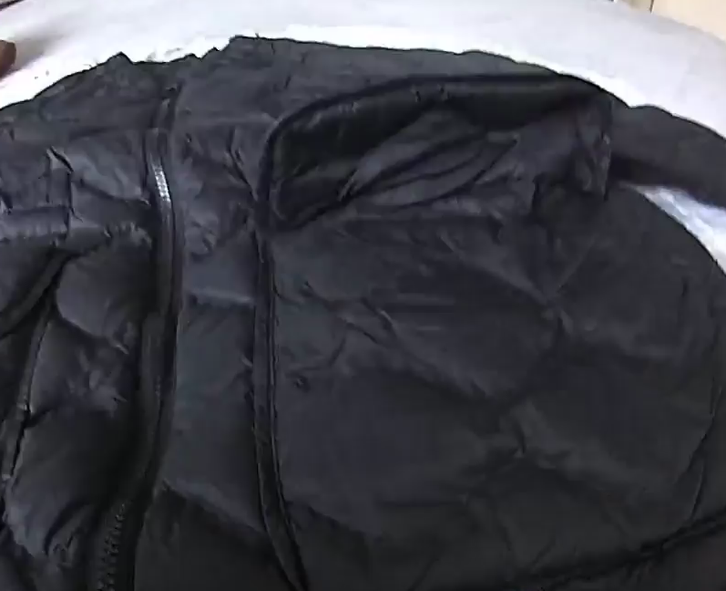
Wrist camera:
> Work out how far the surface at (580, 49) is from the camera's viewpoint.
About 81.0 cm from the camera.
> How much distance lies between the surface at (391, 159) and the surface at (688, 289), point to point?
About 17.3 cm.
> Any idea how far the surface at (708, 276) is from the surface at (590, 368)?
About 13.2 cm, straight-line.
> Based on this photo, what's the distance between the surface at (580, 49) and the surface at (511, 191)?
They're about 68.2 cm apart.
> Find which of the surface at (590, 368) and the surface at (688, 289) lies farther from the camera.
I'd go with the surface at (688, 289).
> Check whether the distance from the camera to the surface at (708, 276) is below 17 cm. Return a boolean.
False
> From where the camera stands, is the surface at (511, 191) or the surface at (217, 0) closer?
Going with the surface at (511, 191).
